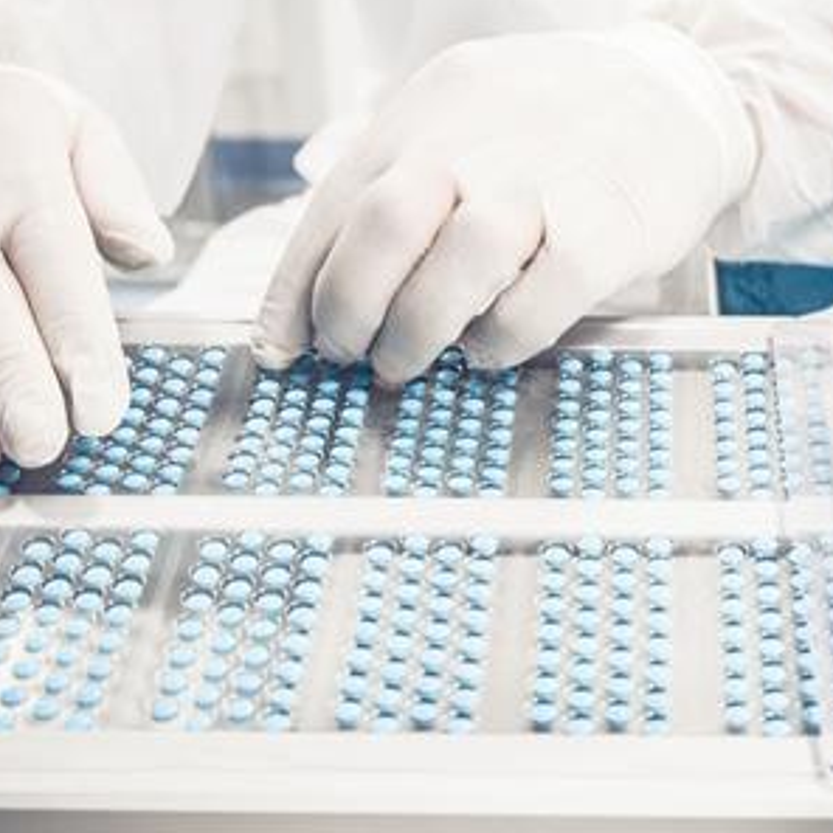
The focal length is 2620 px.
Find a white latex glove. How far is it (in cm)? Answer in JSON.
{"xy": [510, 201], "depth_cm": 74.2}
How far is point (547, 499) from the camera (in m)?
0.680
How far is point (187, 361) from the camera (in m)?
0.751
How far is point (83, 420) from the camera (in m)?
0.707
